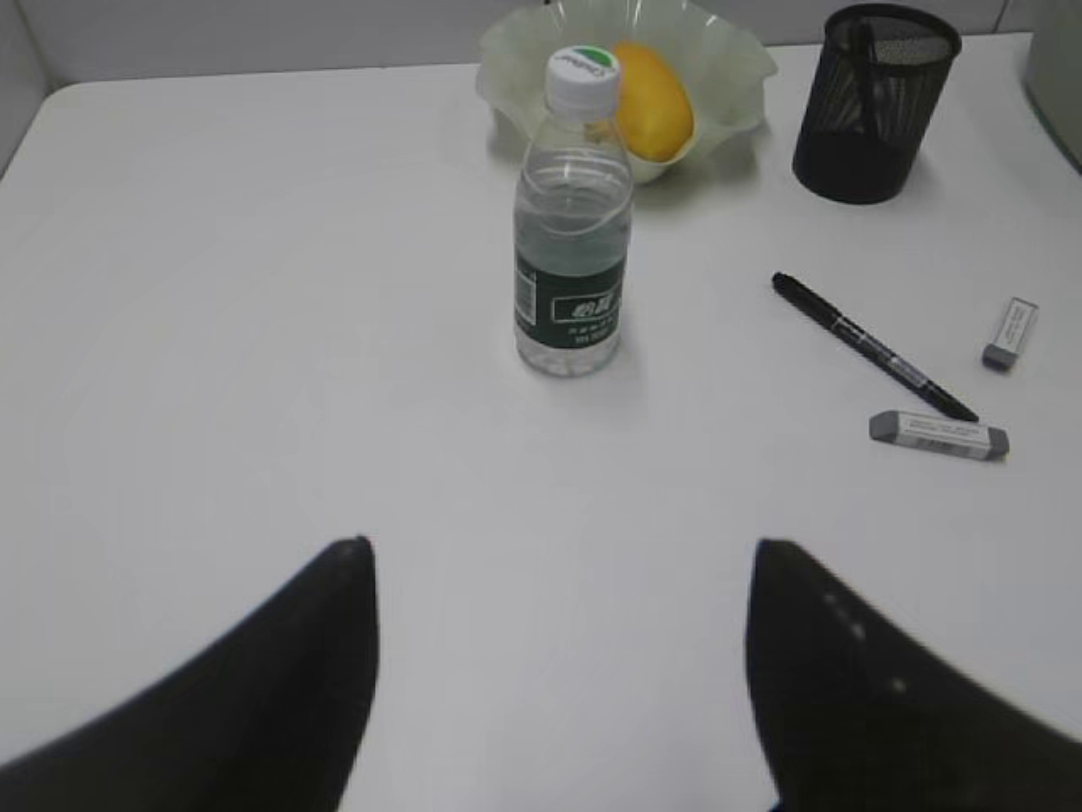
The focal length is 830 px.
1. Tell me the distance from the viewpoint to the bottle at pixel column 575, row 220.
383 millimeters.
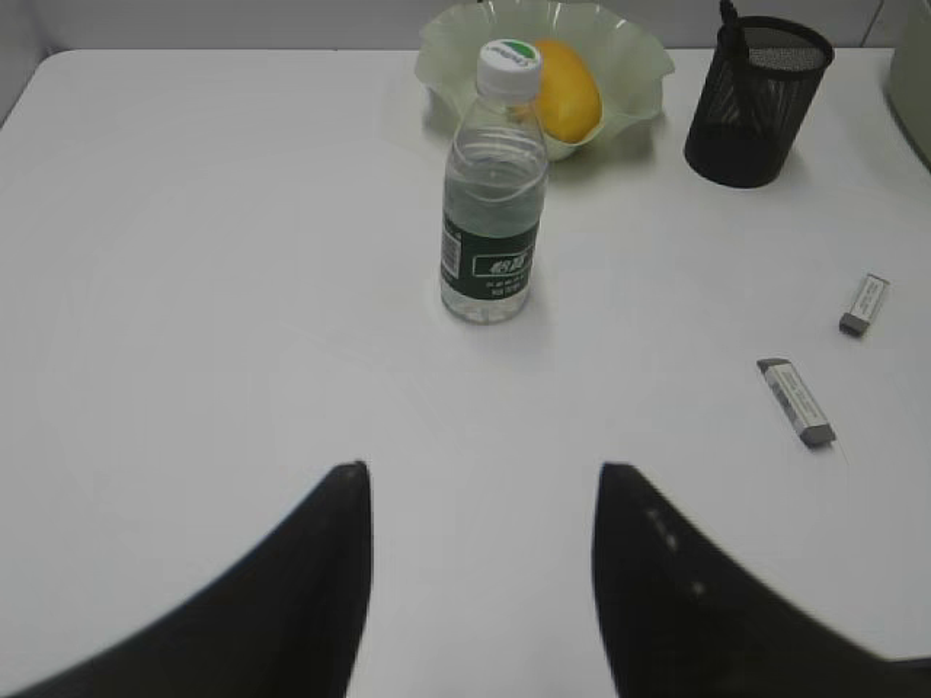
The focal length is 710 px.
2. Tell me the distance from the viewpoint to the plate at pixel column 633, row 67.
609 millimeters.
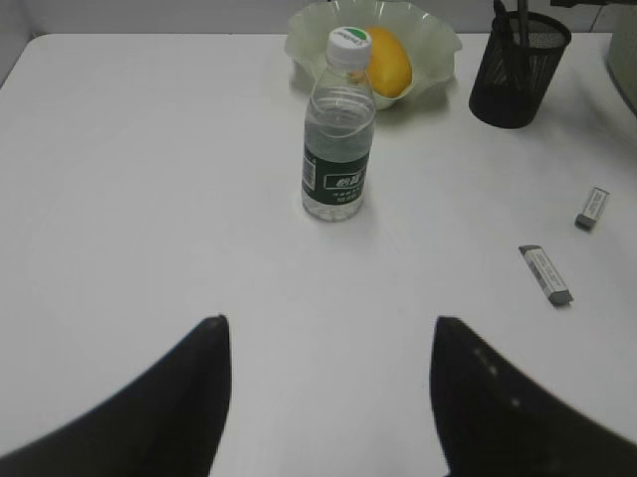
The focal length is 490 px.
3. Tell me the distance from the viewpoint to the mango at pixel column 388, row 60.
556 millimeters.
